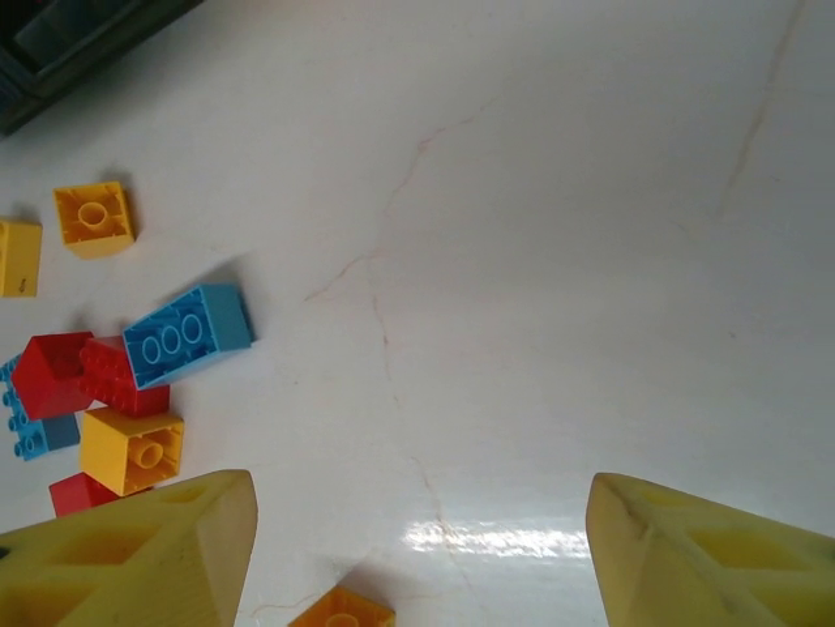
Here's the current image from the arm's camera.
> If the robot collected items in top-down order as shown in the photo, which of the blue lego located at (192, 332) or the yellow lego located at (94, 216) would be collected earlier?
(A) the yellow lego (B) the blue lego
(A) the yellow lego
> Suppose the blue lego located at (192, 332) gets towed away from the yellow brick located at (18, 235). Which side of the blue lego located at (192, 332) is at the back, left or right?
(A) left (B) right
(A) left
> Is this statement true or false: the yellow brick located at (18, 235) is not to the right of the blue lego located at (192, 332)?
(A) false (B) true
(B) true
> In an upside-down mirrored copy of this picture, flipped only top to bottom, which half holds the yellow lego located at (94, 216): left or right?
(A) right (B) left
(B) left
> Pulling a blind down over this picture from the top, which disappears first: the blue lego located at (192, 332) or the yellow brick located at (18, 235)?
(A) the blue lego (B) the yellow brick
(B) the yellow brick
